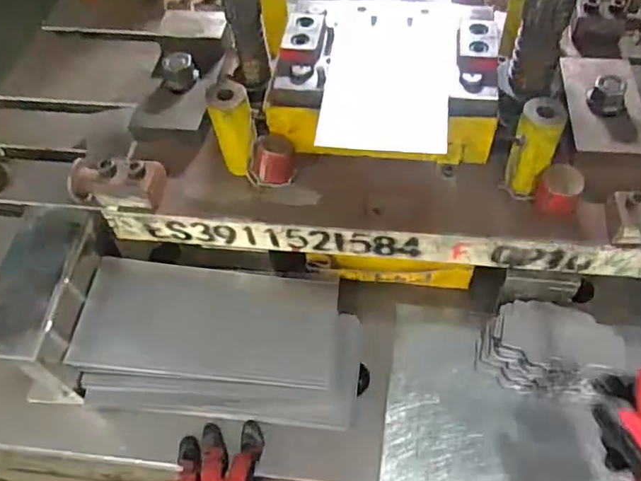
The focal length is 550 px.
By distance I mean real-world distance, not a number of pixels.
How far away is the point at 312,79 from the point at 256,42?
0.085m

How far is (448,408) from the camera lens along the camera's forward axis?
1.885 ft

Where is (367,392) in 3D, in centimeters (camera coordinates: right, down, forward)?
(5.1, 16.2, 58.8)

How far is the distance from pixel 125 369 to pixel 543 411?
0.439 m

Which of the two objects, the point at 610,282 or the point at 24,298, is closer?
the point at 24,298

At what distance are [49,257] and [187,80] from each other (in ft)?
0.840

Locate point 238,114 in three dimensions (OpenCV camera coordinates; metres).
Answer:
(-0.081, -0.125, 0.552)

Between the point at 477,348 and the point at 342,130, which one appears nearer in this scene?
the point at 342,130

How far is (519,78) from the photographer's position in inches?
22.71

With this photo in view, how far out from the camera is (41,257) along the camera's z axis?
0.564 meters

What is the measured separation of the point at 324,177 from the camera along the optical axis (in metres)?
0.581

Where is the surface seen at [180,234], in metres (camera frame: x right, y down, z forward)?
(-0.150, -0.006, 0.606)

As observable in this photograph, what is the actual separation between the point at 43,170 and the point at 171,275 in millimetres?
328

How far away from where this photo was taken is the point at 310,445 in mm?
575

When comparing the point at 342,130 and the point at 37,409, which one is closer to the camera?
the point at 342,130

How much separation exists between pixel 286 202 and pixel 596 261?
0.322 metres

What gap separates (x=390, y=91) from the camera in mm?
545

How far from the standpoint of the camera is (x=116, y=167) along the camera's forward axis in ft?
1.896

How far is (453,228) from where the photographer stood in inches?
22.42

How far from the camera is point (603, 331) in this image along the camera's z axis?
543 mm

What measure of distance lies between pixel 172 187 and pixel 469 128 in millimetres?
318
